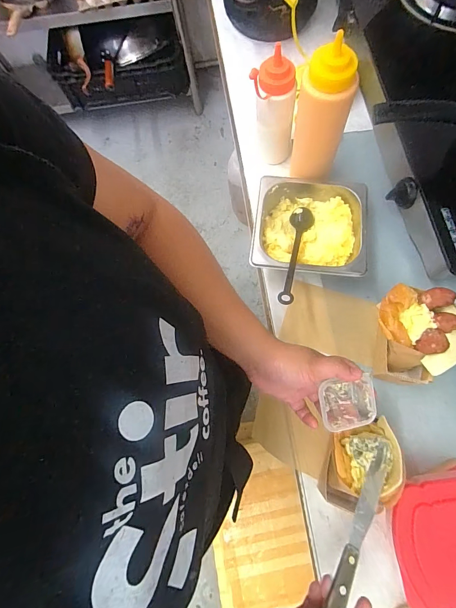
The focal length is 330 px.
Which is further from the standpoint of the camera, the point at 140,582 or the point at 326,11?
the point at 326,11

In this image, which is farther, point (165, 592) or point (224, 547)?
point (224, 547)

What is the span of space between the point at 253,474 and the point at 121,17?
150.4 centimetres

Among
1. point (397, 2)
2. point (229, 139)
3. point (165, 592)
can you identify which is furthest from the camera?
point (229, 139)

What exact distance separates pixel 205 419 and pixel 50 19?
5.041ft

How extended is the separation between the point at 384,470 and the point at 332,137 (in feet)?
1.44

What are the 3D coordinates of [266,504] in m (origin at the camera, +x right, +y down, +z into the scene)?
(0.088, 0.435, 0.757)

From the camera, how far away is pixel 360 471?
0.37 metres

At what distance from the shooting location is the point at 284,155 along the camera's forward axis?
1.877 ft

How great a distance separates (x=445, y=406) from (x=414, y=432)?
2.49 inches

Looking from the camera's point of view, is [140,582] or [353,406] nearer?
[140,582]

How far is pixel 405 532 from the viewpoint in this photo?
15.11 inches

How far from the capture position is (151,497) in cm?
16.5

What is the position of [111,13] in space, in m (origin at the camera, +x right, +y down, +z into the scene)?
(-0.406, -1.022, 1.079)

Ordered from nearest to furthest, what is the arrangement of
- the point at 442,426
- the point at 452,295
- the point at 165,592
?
1. the point at 165,592
2. the point at 452,295
3. the point at 442,426

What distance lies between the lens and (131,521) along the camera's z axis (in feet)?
0.53

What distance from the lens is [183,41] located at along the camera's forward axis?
1.21m

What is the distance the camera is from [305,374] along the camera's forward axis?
0.34 metres

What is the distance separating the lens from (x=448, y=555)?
1.222ft

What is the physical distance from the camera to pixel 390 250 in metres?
0.55

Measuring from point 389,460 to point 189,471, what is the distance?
0.26 metres

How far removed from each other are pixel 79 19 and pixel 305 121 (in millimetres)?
1189

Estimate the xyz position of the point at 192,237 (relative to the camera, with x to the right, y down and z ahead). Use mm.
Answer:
(-36, -72, 342)
